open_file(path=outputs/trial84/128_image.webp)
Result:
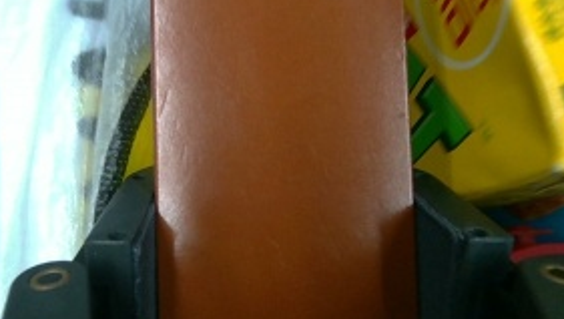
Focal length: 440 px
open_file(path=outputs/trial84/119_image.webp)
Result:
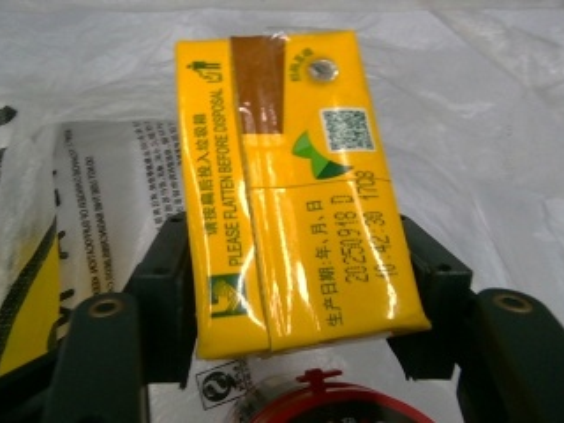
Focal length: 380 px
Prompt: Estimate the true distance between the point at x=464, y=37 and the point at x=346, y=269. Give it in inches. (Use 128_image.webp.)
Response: 1.9 in

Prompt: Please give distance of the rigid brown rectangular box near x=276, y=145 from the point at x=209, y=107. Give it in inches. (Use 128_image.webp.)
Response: 0.6 in

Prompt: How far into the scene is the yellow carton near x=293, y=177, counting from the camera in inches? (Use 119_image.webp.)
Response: 2.8 in

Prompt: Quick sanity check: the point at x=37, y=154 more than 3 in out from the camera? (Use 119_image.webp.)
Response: Yes

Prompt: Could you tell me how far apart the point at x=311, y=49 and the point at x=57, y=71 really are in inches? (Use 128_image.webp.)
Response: 4.9 in

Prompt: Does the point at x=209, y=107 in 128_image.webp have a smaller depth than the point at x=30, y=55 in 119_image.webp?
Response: Yes

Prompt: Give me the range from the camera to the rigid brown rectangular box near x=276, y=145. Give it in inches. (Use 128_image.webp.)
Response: 3.2 in

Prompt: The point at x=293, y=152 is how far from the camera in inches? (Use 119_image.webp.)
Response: 2.9 in

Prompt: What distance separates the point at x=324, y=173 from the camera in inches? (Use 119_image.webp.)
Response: 2.9 in

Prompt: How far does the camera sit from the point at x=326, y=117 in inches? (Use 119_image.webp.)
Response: 3.0 in

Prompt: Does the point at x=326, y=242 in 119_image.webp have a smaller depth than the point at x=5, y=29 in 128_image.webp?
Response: Yes

